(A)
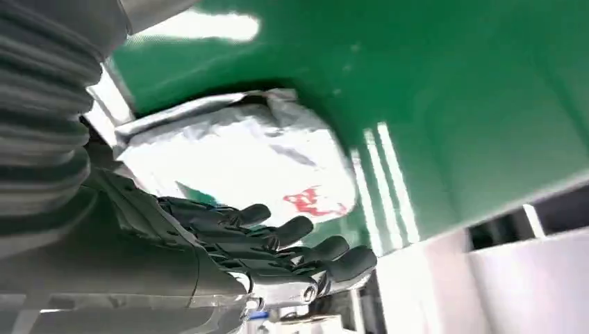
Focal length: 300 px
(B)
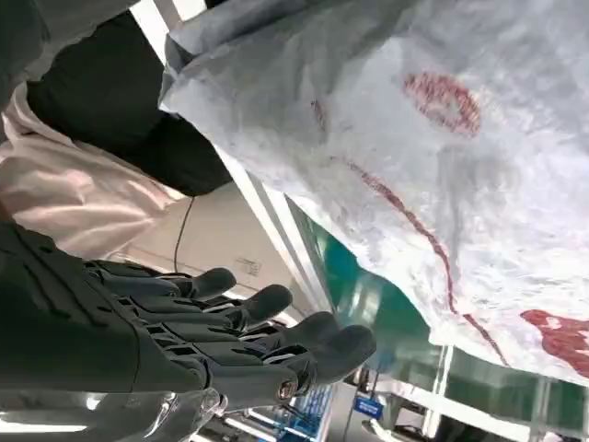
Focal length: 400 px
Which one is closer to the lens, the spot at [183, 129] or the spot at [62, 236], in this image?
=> the spot at [62, 236]
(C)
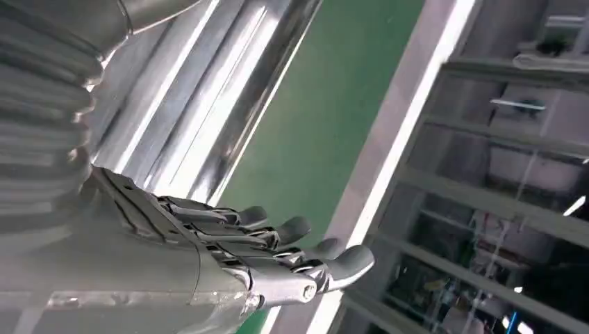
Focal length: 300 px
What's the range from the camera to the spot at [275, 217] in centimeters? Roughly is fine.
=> 52 cm
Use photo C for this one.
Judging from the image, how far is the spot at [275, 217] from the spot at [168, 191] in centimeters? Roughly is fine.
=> 29 cm
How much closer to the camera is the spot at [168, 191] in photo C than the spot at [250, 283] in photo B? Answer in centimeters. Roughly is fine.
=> 71 cm
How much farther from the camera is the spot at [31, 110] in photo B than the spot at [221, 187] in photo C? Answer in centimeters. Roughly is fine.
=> 37 cm
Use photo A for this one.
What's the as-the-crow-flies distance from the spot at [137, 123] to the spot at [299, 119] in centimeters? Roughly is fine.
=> 16 cm
